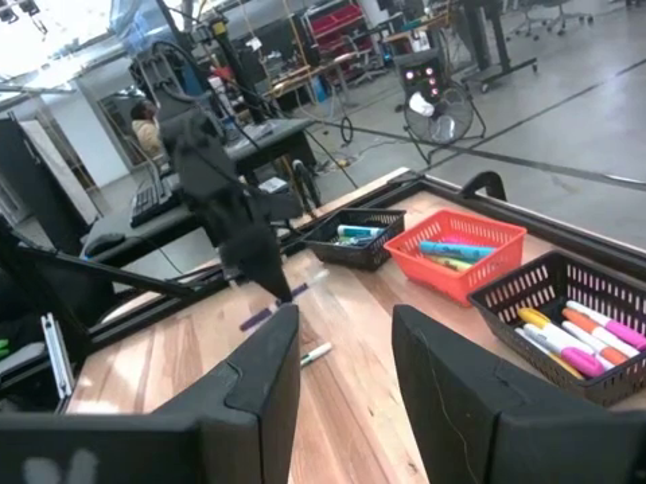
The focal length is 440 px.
In the wrist cam, what up/down offset separates the end effector's pointing axis from the marker at x=615, y=327?
down 151 millimetres

Could you estimate how far the marker at x=615, y=327 is from the camera?
about 388 millimetres

To center the gripper on the black basket at x=559, y=277, go left or right?
right

Camera-to-black basket at x=559, y=277 range?
about 450 millimetres

Please say if the marker at x=615, y=327 is on the left or right of the tool.
right

